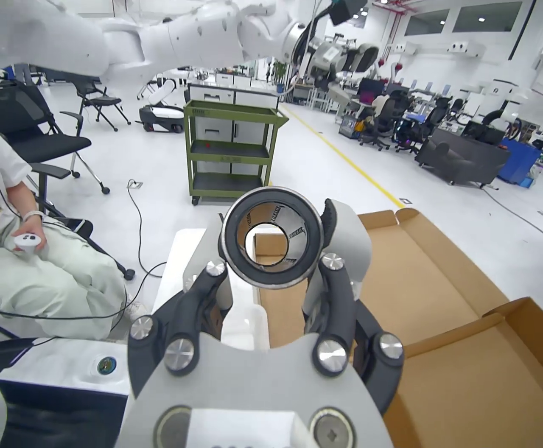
**Which is at a greater distance from the camera, the surface at (468, 68) or the surface at (75, 239)?**
The surface at (468, 68).

**Give me the range from the camera to the surface at (119, 116).**
Roughly 3.44 m.

**How far away from the viewer does the surface at (396, 110) sit?**
Roughly 3.26 m.

